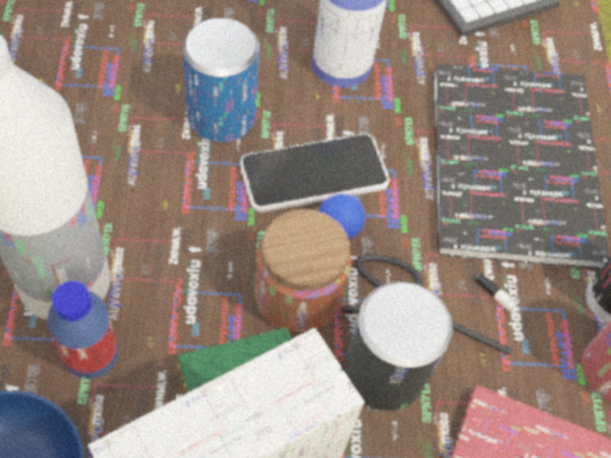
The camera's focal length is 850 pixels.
[request] How far is the surface at [456, 250] located from the surface at [478, 90]? Answer in meters.
[reply] My estimate is 0.202 metres.
[request] What's the extra depth of the battery at [495, 292] beyond the box at [229, 455]? Answer in meters.
[reply] It's 0.310 metres farther away.
[request] how far away is the surface at [438, 263] from the camera in this shot
Answer in meters.
[reply] Approximately 0.835 metres.
[request] In this image, which is closer: the surface at [445, 93] or the surface at [26, 363]?
[reply] That's the surface at [26, 363].
[request] Depth check: which is nearer the camera, the surface at [247, 330] or the surface at [464, 136]?
[reply] The closer one is the surface at [247, 330].
[request] Say the depth of the surface at [478, 90]. Answer in meters.
[reply] It's about 0.937 metres away.
[request] How much distance separates the camera from the surface at [456, 250]? Answer in meters.
[reply] Looks like 0.834 metres.
